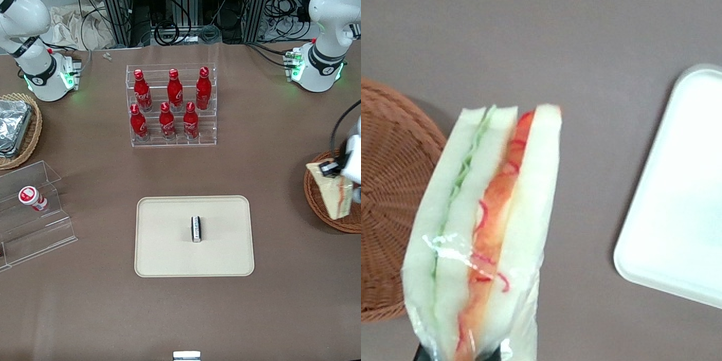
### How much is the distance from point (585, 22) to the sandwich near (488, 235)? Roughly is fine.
My estimate is 41 centimeters.

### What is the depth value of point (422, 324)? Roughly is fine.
Looks like 12 centimeters.

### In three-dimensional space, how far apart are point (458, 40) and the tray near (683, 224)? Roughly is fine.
Close to 35 centimeters.

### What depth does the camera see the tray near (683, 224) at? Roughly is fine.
Around 51 centimeters.

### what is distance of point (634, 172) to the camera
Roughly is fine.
Point (634, 172) sits about 51 centimeters away.

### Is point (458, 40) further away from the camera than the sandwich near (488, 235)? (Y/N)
Y.

